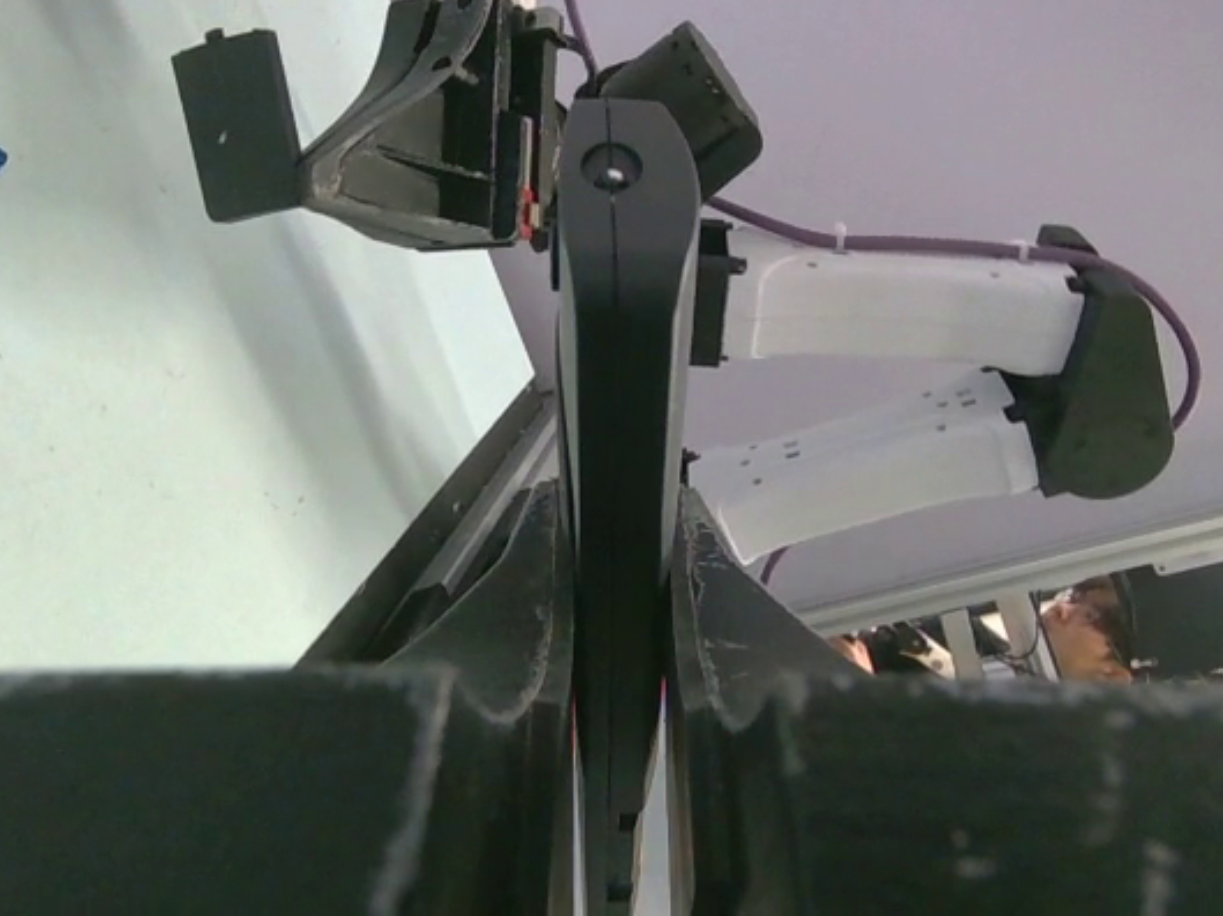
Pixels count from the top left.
<question>If I'm looking through this camera, how far away is the small black back panel at column 236, row 123?</question>
<answer>287mm</answer>
<question>From this vantage point, how far off is the tabletop at column 100, row 456?</question>
<answer>322mm</answer>
<question>For this image, determine the depth of the remote control at column 627, row 382.</question>
<answer>85mm</answer>
<question>What is the direct line distance between the small black back panel at column 236, row 123 and the tabletop at column 100, row 456?</question>
<answer>133mm</answer>
<question>how long is the small black back panel at column 236, row 123</question>
<answer>59mm</answer>
